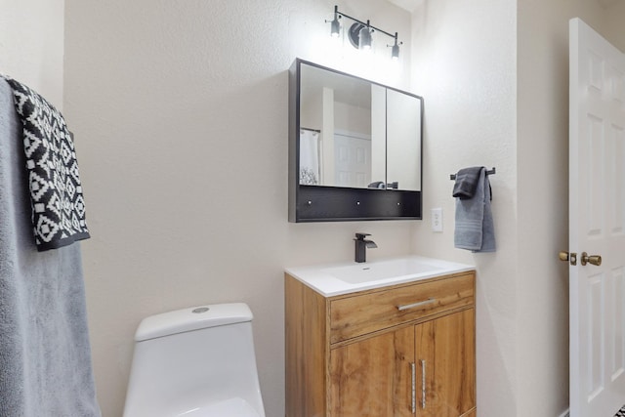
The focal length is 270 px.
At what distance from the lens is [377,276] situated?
4.87 ft

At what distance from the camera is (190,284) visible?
3.88 feet

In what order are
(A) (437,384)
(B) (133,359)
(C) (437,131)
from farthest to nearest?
(C) (437,131) → (A) (437,384) → (B) (133,359)

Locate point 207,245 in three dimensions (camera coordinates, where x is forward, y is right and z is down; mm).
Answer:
(1214, -480, 170)

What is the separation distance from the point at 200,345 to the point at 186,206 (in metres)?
0.58

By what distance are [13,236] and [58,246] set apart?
105 millimetres

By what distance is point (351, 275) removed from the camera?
141cm

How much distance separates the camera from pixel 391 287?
1108 millimetres

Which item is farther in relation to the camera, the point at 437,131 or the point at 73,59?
the point at 437,131

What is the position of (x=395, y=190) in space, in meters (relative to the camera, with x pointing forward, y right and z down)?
(1.66, 0.52, -0.11)

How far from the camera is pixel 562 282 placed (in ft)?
4.84

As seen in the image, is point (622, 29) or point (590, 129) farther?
point (622, 29)

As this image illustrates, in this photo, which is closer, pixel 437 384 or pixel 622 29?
pixel 437 384

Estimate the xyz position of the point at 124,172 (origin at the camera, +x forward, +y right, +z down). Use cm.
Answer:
(108, -76, -15)

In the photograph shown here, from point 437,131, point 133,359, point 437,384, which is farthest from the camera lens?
point 437,131

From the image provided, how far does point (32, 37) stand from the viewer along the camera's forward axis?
0.77 m

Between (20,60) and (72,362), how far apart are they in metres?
0.81

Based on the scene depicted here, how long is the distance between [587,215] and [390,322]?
46.4 inches

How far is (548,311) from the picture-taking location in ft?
4.52

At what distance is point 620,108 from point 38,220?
264cm

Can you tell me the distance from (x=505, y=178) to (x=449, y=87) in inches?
24.9

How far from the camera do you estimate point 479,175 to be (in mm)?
1297

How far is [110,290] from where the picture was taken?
106cm
